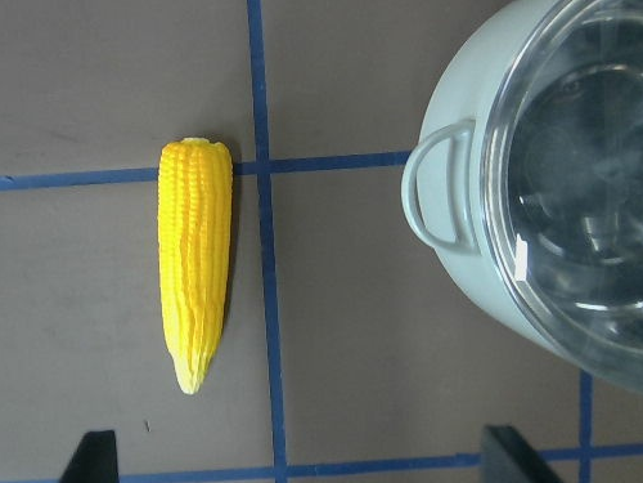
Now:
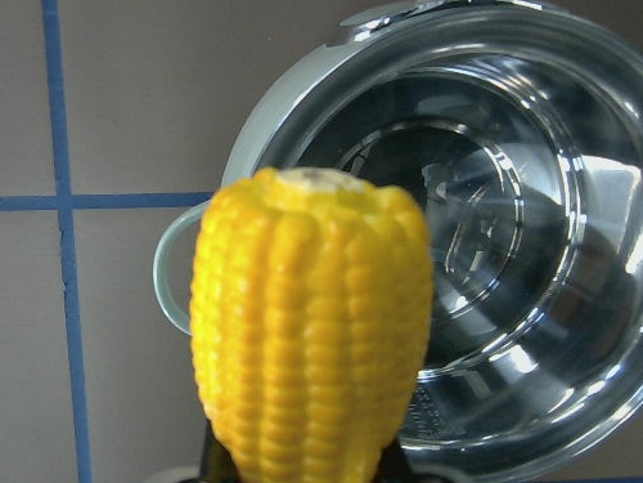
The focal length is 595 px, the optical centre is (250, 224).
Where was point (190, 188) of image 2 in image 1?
[378, 148]
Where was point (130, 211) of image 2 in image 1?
[323, 173]
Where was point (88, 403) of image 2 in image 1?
[281, 361]
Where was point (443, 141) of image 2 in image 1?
[623, 87]
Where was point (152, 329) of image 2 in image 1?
[342, 285]
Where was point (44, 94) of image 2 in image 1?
[247, 69]
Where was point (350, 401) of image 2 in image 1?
moved
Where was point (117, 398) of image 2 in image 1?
[309, 355]
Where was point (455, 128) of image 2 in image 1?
[638, 70]
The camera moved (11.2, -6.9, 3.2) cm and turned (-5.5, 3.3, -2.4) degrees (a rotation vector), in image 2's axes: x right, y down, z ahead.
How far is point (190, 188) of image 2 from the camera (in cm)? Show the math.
Same point in image 1: (378, 148)
Lens distortion: small
With the camera's turn undone = (378, 148) rotated by (5.5, -3.3, 2.4) degrees = (349, 95)
Parallax in x = 349 - 190 = 159 px
Pixels from centre = 349 - 250 = 99 px
Depth = (focal length * move right - pixels from centre * move ahead) / parallax = (595 * 11.2 - 99 * 3.2) / 159 = (6664 - 316.8) / 159 = 6347.2 / 159 = 39.9 cm
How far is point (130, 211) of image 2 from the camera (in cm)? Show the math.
Same point in image 1: (323, 173)
Lens distortion: small
With the camera's turn undone = (323, 173) rotated by (5.5, -3.3, 2.4) degrees = (292, 118)
Parallax in x = 292 - 130 = 162 px
Pixels from centre = 292 - 250 = 42 px
Depth = (focal length * move right - pixels from centre * move ahead) / parallax = (595 * 11.2 - 42 * 3.2) / 162 = (6664 - 134.4) / 162 = 6529.6 / 162 = 40.3 cm
